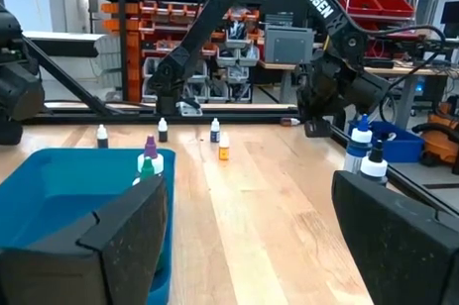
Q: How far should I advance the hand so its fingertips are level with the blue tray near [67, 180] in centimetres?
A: 29.0
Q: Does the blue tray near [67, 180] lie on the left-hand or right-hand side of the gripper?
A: left
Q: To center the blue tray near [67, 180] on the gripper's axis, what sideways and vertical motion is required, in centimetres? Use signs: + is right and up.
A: (-22.1, -16.6)
